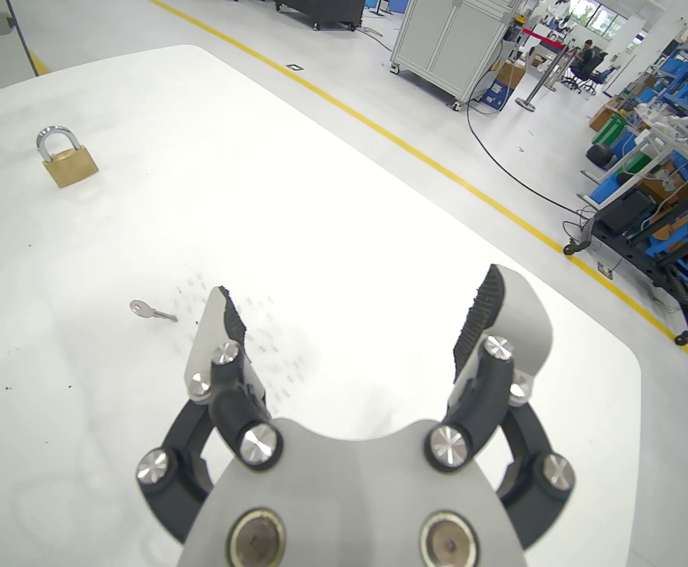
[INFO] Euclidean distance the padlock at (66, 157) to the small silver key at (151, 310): 21.3 cm
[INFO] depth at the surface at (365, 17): 362.0 cm
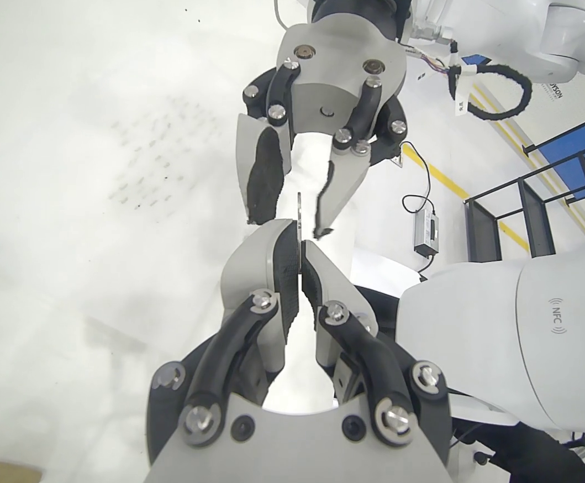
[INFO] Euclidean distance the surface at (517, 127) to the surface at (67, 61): 428.2 cm
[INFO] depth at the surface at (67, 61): 23.9 cm
